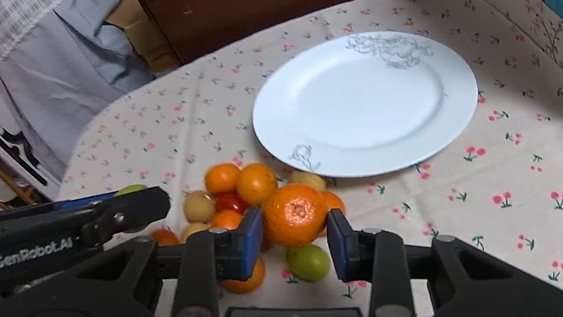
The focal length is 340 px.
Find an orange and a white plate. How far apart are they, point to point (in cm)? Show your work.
Orange: at (296, 211), depth ≈ 14.3 cm
White plate: at (374, 102), depth ≈ 29.7 cm
Offset across the image ≈ 9.5 cm
Depth offset = 29.7 - 14.3 = 15.4 cm
Straight-line distance = √(offset across the image² + depth offset²) = √(9.5² + 15.4²) = 18.1 cm
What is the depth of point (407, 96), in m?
0.287
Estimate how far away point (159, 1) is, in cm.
47.0
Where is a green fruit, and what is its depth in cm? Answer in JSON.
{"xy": [308, 262], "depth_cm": 19.7}
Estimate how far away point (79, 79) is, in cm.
61.3
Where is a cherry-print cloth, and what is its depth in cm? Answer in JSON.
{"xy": [550, 180], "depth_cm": 18.4}
